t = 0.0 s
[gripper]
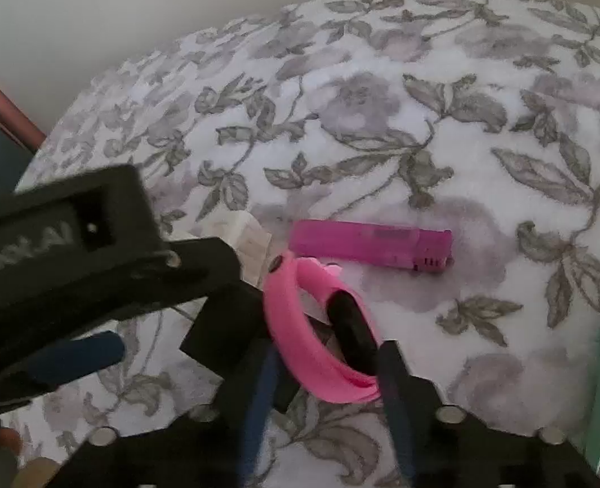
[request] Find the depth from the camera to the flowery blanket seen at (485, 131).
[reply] Roughly 17.2 centimeters from the viewpoint.
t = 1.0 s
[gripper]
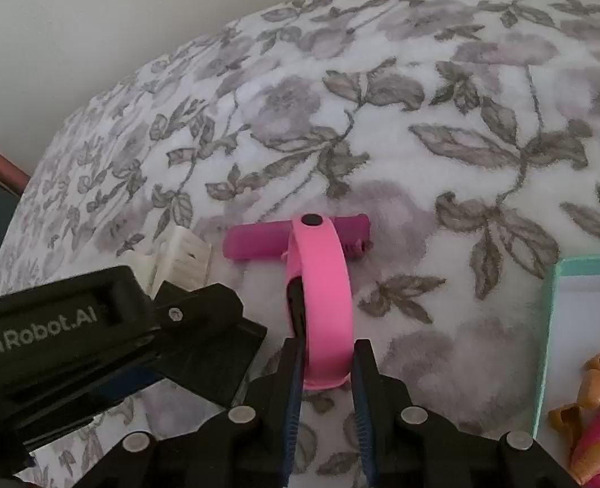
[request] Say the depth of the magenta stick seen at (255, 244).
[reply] About 18.4 centimeters.
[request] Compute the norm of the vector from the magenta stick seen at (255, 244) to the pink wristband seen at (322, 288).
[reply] Looks like 8.4 centimeters.
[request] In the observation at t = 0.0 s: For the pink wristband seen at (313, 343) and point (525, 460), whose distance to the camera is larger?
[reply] The pink wristband seen at (313, 343) is the farther one.
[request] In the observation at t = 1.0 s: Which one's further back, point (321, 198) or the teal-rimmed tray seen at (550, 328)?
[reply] Point (321, 198).
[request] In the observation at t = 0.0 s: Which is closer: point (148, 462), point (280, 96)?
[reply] It looks like point (148, 462) is nearer.
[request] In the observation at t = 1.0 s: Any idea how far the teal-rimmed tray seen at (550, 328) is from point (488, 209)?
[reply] 7.0 centimeters
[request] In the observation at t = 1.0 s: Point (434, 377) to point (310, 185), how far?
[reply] They're about 11.9 centimeters apart.
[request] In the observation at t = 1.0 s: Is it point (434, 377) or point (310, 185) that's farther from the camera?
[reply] That's point (310, 185).
